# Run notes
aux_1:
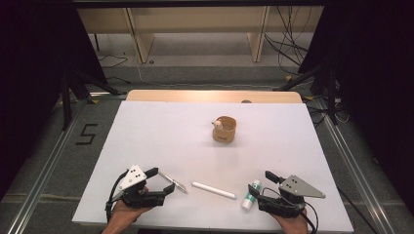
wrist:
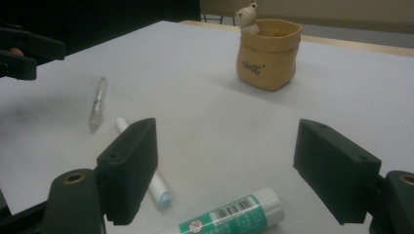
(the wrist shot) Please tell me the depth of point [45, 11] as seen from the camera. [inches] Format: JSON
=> {"value_in": 30.1}
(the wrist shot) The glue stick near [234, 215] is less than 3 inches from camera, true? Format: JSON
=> {"value": false}
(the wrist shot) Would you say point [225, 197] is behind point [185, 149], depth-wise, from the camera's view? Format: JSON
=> {"value": false}
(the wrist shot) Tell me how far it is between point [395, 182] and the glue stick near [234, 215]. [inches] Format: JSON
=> {"value_in": 4.0}
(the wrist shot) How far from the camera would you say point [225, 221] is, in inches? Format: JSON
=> {"value_in": 5.5}
